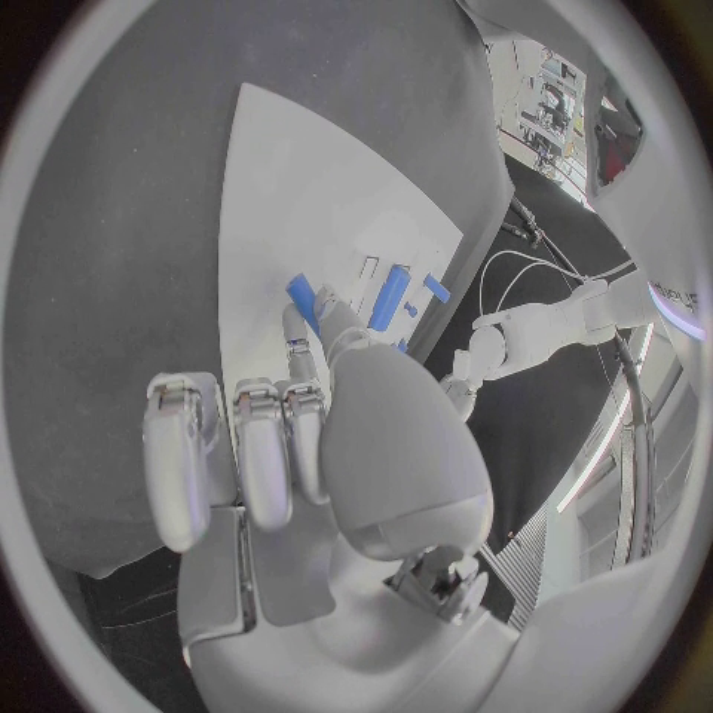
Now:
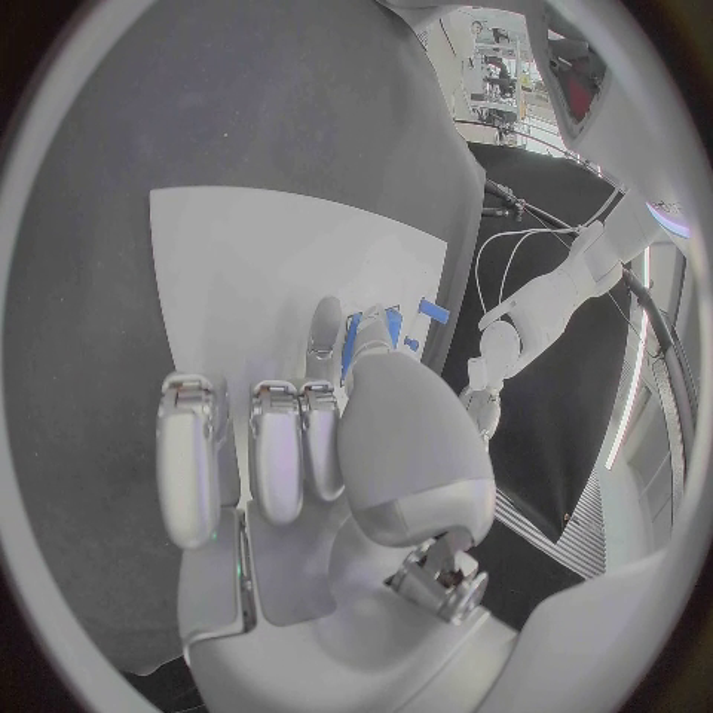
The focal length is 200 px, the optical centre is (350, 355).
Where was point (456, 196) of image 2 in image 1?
[482, 198]
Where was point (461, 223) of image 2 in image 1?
[480, 223]
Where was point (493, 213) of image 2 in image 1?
[512, 230]
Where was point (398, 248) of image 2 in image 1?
[421, 221]
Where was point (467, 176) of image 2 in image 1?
[496, 184]
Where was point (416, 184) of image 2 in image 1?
[450, 173]
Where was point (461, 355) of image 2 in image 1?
[451, 343]
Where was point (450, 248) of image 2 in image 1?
[465, 241]
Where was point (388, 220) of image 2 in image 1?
[419, 193]
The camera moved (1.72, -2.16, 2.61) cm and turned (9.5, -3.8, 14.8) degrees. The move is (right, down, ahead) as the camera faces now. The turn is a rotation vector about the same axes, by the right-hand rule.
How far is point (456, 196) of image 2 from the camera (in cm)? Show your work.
In image 1: (482, 198)
Lens distortion: too large to triangulate
Depth ≈ 31.4 cm
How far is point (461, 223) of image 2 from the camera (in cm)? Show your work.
In image 1: (480, 223)
Lens distortion: too large to triangulate
Depth ≈ 38.2 cm
